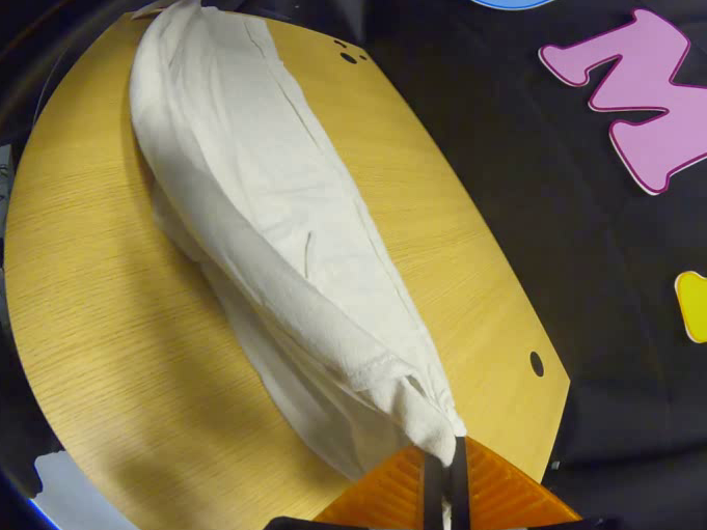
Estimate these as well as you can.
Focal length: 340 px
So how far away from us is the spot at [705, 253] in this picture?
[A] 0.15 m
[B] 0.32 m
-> B
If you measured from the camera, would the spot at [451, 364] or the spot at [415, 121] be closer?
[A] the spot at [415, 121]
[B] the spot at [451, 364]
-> B
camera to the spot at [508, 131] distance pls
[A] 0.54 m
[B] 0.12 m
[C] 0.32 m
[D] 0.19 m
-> A
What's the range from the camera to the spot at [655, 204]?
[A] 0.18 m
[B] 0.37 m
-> B
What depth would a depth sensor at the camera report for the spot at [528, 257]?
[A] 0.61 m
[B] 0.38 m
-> A
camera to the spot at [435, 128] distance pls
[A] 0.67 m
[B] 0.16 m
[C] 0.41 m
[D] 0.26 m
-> A
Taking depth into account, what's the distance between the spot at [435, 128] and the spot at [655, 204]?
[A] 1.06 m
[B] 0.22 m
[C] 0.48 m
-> C
